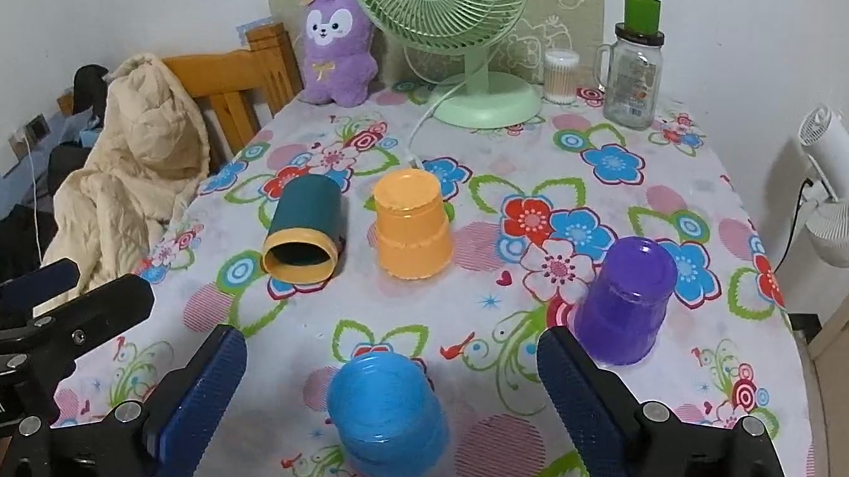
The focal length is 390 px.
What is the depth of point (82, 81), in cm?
77.5
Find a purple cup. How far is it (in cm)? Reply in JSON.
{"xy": [616, 322], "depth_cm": 21.4}
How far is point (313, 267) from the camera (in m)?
0.36
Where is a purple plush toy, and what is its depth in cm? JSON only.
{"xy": [339, 68], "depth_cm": 58.6}
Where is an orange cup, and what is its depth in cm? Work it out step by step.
Position in the image: (413, 225)
Opposite edges: (407, 169), (418, 279)
Size in pixels = √((418 − 407)² + (279 − 169)²) = 111 px
Real size ≈ 9.1 cm
Distance from the camera = focal length × real size ÷ size in pixels = 390 × 9.1 ÷ 111 = 32.0 cm
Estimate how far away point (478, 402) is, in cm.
24.4
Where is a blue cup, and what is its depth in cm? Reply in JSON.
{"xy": [385, 410], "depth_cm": 17.4}
